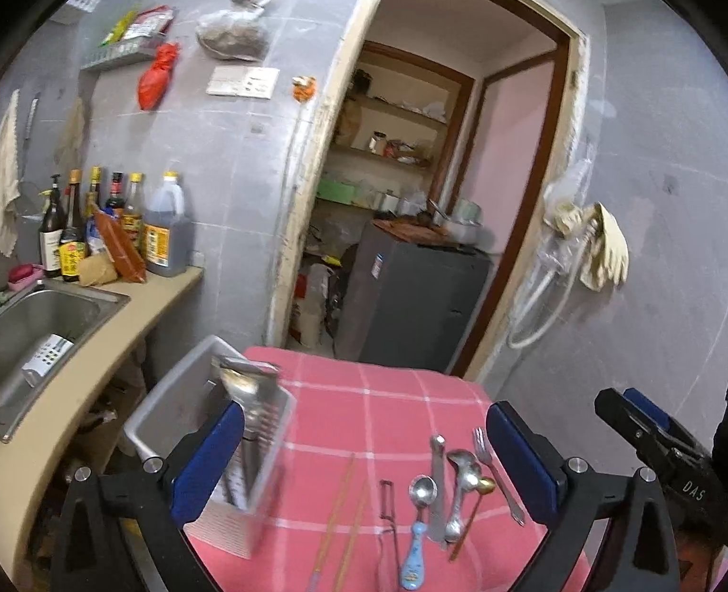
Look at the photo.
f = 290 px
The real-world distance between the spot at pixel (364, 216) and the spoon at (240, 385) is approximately 75 inches.
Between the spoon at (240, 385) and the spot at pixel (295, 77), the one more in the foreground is the spoon at (240, 385).
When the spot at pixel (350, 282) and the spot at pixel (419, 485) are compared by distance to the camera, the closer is the spot at pixel (419, 485).
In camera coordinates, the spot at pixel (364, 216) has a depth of 79 inches.
